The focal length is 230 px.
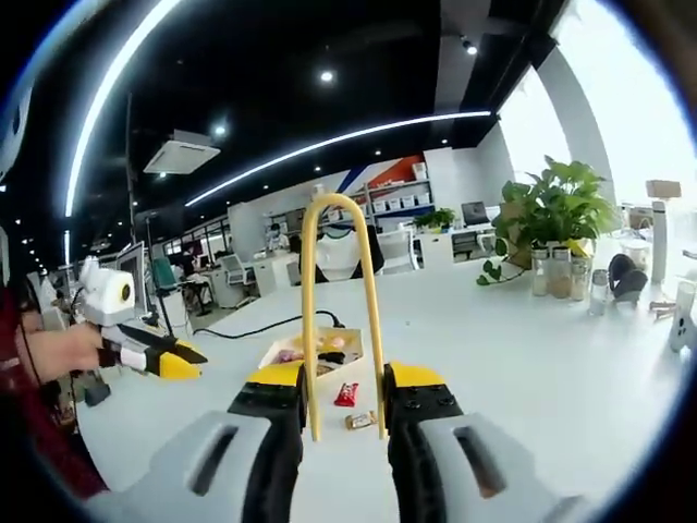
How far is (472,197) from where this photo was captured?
4306mm

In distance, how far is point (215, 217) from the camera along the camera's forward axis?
4.968m

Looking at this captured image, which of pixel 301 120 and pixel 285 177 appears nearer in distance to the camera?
pixel 301 120

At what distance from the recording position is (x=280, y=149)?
3844 millimetres

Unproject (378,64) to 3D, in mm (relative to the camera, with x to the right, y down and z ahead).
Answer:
(393, -2315, 1967)

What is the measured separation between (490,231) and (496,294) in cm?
234.2

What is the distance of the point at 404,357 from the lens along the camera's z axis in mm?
379

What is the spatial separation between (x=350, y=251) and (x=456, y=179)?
4.285 m

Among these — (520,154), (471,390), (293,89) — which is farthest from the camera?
(520,154)

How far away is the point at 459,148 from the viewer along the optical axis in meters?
4.283

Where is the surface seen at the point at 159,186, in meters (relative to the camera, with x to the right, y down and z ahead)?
(-3.775, -1.484, 3.345)

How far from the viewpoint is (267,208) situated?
541.2 centimetres

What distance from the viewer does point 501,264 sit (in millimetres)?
794

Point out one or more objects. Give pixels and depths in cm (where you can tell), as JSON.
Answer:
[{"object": "red candy", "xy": [349, 394], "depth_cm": 29.4}, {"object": "potted plant", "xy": [555, 213]}, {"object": "small gold-wrapped candy", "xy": [361, 420], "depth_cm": 23.6}]

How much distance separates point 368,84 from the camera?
2381 millimetres

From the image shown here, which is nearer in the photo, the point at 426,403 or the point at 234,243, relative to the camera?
the point at 426,403

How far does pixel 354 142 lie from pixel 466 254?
3.067 metres

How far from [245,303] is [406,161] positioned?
4533 millimetres
